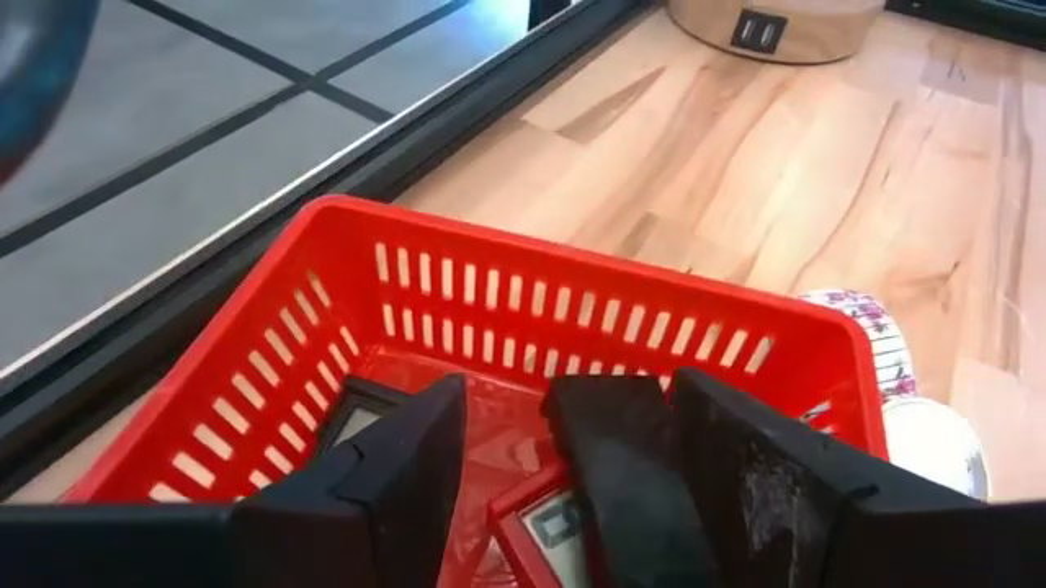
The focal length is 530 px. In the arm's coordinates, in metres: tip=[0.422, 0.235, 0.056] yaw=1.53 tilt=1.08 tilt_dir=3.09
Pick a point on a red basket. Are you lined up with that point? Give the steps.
Red basket: at (394, 294)
Spot straight below the gripper: (559, 475)
Error right in the image: about -0.050 m
Error up in the image: about 0.052 m
Image right, in the arm's axes = (cos(yaw), sin(yaw)) = (cos(1.53), sin(1.53)) = (0.041, 0.999)
Image up, in the arm's axes = (-sin(yaw), cos(yaw)) = (-0.999, 0.041)
Move = error right * image right + error up * image up = -0.050 * (0.041, 0.999) + 0.052 * (-0.999, 0.041) = (-0.054, -0.048) m
Target = tip + move = (0.422, 0.235) + (-0.054, -0.048) = (0.368, 0.187) m
Length of the move = sqrt((-0.054)^2 + (-0.048)^2) = 0.072 m
Lined up (within 0.02 m)? 0.072 >= 0.02, so no
